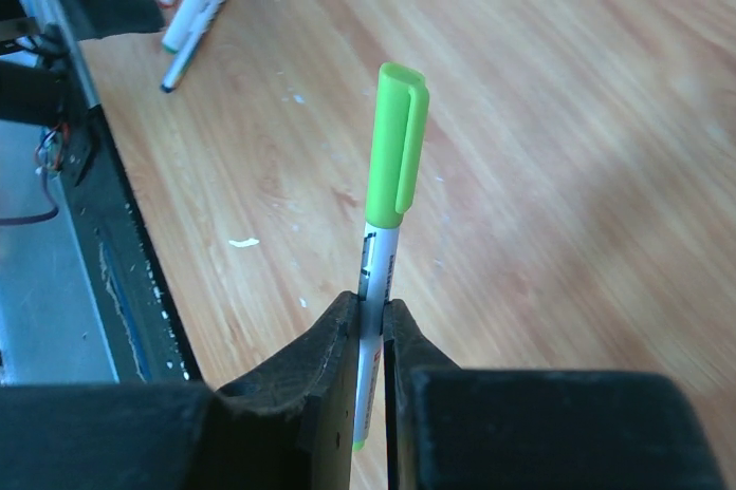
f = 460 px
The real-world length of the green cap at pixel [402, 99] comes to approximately 4cm.
